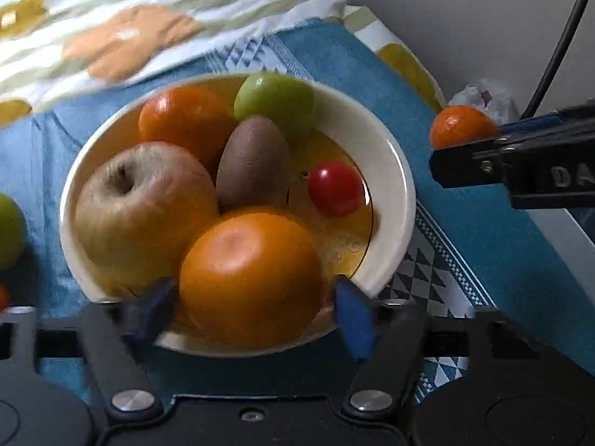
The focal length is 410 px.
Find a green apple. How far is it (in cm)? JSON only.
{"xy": [275, 103], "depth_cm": 24.2}
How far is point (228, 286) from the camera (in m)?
0.14
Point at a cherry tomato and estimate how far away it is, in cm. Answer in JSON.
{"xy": [335, 188], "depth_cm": 22.4}
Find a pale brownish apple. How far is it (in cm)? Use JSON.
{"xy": [144, 200], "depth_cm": 17.3}
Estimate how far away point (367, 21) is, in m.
0.70
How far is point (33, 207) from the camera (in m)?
0.26
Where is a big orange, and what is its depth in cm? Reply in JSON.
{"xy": [252, 276], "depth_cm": 14.3}
